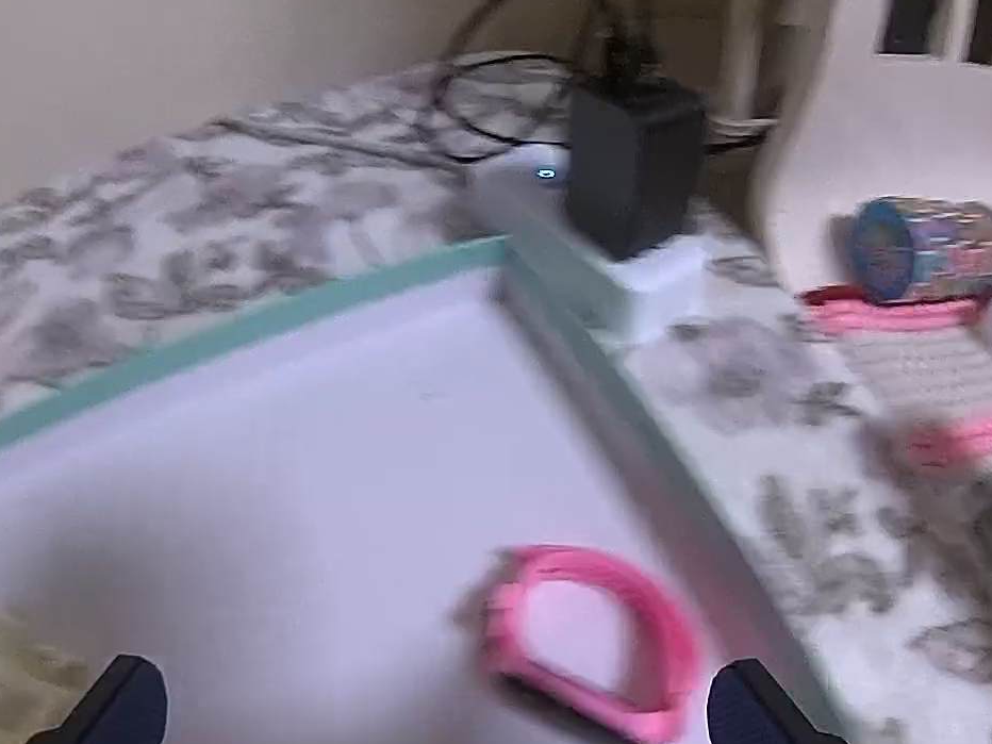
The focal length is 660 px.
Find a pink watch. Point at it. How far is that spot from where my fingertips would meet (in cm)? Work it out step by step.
Where the fingertips would meet: pixel (436, 650), depth ≈ 12.9 cm
Pink watch: pixel (599, 715), depth ≈ 15.5 cm
Forward = object depth − fingertip depth = 15.5 − 12.9 = 2.6 cm
Right of the fingertips ≈ 4.2 cm
Down from the fingertips ≈ 2.6 cm
Straight-line distance = √(forward² + right² + down²) = √(2.6² + 4.2² + 2.6²) = 5.6 cm
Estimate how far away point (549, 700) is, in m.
0.178
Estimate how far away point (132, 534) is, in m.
0.222
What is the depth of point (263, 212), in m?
0.330
